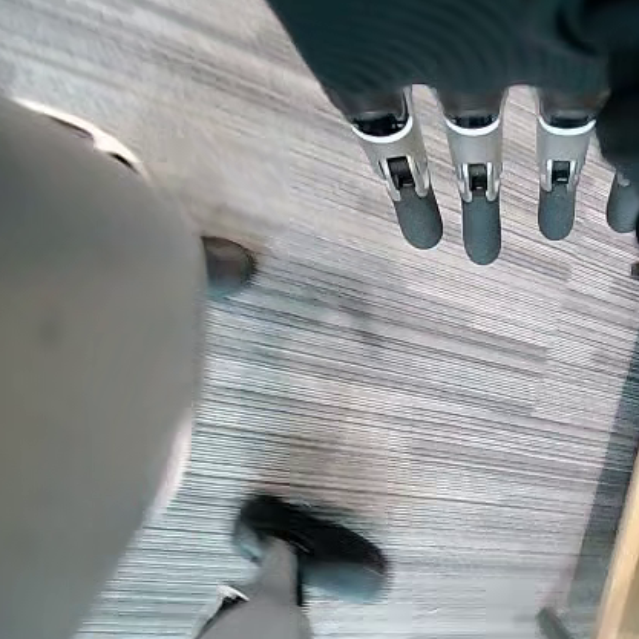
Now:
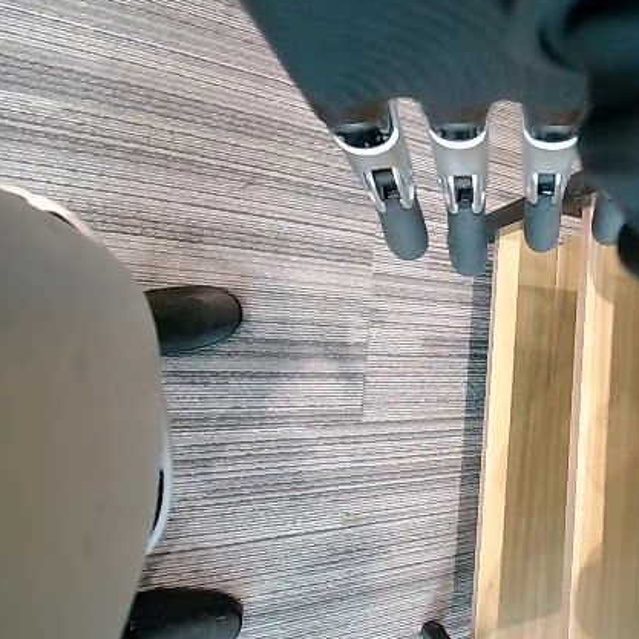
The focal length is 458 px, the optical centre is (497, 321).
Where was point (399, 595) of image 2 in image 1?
[528, 577]
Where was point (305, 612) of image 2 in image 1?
[458, 571]
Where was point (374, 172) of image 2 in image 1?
on the gripper
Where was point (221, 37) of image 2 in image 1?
hidden
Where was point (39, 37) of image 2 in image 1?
hidden
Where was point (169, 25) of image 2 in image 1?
hidden
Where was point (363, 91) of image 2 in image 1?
on the gripper
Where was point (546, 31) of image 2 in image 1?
on the gripper
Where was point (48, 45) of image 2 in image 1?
hidden
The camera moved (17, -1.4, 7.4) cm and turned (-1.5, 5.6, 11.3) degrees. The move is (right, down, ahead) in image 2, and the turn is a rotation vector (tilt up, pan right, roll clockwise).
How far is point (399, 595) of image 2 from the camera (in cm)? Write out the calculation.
Match in image 1: (528, 577)
Lens distortion: small
Corrected for the turn = (528, 577) rotated by (1.5, -5.6, -11.3) degrees = (531, 553)
Parallax in x = 531 - 399 = 132 px
Pixels from centre = 531 - 497 = 34 px
Depth = (focal length × move right - pixels from centre × move ahead) / parallax = (458 × 17 - 34 × 7.4) / 132 = (7786 - 251.6) / 132 = 7534.4 / 132 = 57.1 cm
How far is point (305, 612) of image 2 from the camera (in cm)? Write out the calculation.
Match in image 1: (458, 571)
Lens distortion: small
Corrected for the turn = (458, 571) rotated by (1.5, -5.6, -11.3) degrees = (462, 565)
Parallax in x = 462 - 305 = 157 px
Pixels from centre = 462 - 497 = -35 px
Depth = (focal length × move right - pixels from centre × move ahead) / parallax = (458 × 17 - (-35) × 7.4) / 157 = (7786 - (-259)) / 157 = 8045 / 157 = 51.2 cm
